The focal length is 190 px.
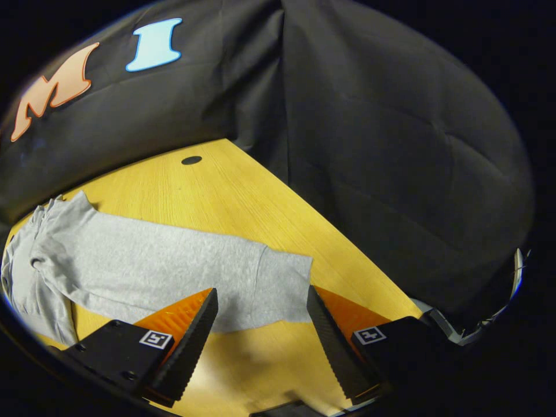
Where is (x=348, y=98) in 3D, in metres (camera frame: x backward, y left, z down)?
(-0.467, -0.237, -0.395)

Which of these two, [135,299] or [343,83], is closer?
[135,299]

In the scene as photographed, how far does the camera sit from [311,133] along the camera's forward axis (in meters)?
0.648

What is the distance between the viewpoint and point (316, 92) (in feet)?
1.734

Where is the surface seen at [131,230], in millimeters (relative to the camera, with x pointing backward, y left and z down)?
(-217, 221, 37)

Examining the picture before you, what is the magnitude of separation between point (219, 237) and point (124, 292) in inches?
5.87

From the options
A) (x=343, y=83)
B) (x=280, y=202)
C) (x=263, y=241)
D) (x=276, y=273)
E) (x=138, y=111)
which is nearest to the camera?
(x=276, y=273)

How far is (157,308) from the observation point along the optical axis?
138mm

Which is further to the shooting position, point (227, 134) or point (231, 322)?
point (227, 134)

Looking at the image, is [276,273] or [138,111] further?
[138,111]

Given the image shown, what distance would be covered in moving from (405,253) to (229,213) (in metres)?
0.636

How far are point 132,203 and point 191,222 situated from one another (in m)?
0.153

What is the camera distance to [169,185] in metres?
0.329

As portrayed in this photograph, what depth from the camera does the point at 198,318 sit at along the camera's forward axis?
3.42 inches

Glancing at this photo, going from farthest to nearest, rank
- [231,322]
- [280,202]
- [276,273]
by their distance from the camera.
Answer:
[280,202] → [276,273] → [231,322]

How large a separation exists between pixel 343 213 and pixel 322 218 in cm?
48.5

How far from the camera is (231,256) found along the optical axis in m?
0.206

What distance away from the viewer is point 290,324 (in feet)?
0.481

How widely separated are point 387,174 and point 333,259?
451 mm

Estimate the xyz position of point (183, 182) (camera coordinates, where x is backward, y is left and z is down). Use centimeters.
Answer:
(-33.7, 18.8, -6.0)

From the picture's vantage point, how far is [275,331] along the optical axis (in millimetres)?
139

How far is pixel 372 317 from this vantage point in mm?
86

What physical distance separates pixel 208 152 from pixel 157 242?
357 millimetres
